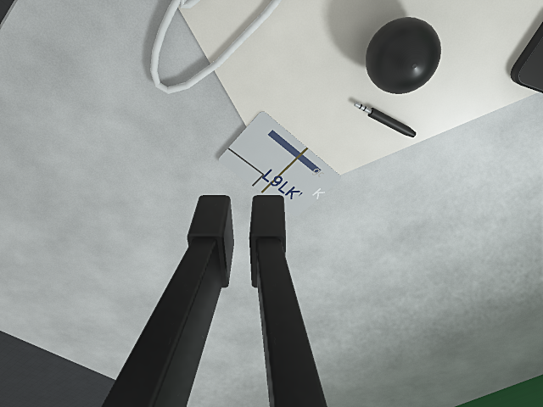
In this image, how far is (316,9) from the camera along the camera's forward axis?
21.6 centimetres

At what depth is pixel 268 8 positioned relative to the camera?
211 mm

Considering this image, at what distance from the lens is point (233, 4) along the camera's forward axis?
21.3 cm

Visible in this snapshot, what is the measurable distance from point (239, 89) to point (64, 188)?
0.170 meters

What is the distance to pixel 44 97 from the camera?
9.69 inches

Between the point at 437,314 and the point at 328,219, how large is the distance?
0.193 m

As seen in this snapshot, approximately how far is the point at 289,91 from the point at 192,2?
0.081 metres

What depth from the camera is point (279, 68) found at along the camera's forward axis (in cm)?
23.5

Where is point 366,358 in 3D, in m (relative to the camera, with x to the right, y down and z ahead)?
(0.121, 0.196, 0.444)

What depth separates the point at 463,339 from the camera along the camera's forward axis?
0.426 meters

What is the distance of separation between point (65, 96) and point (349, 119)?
0.202 meters

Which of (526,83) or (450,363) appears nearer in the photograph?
(526,83)

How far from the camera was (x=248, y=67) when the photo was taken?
0.235 metres

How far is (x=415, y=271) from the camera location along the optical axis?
0.355 meters

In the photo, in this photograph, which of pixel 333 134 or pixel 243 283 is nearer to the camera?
pixel 333 134

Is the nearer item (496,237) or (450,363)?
(496,237)

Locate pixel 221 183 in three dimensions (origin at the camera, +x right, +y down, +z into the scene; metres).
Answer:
(-0.041, -0.016, 0.290)
